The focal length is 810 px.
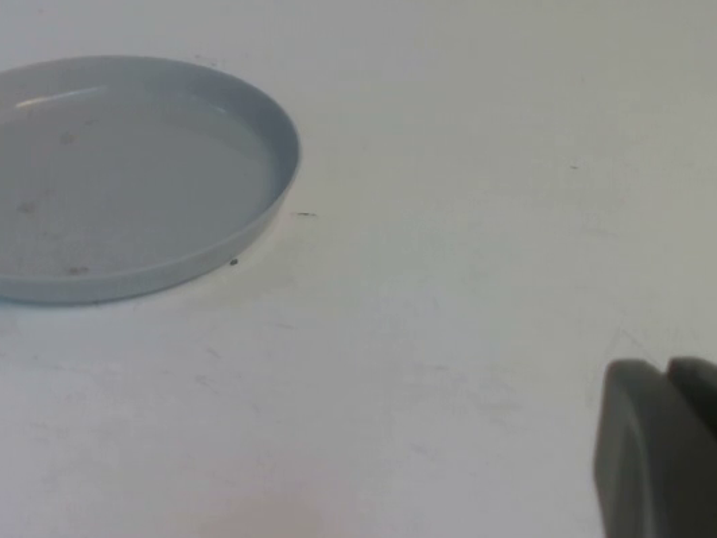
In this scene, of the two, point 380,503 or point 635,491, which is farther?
point 380,503

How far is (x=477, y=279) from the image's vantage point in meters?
0.383

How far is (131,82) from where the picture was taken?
0.490m

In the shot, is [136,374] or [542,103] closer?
[136,374]

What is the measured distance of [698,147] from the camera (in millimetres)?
492

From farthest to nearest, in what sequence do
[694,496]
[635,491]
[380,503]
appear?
[380,503], [635,491], [694,496]

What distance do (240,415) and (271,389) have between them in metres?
0.018

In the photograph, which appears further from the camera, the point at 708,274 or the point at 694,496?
the point at 708,274

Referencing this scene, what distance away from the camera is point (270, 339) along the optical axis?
0.344 meters

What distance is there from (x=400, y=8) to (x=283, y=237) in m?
0.301

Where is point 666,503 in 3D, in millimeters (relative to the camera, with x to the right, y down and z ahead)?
(30, 23, 79)

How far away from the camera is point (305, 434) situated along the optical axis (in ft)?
1.008

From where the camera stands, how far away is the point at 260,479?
0.954 ft

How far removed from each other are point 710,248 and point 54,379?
1.032 ft

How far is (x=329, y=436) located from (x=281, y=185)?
0.510 ft

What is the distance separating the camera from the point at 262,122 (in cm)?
46.4

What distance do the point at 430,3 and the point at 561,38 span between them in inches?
4.17

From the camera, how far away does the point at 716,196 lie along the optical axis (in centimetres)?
45.2

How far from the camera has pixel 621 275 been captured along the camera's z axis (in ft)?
1.289

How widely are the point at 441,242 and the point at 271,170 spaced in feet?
0.329

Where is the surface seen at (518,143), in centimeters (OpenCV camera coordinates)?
(9.4, -7.4, 48.2)

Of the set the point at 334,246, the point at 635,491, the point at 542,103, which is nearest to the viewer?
the point at 635,491

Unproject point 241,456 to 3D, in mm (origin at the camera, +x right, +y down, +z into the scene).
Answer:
(-42, 68, 298)
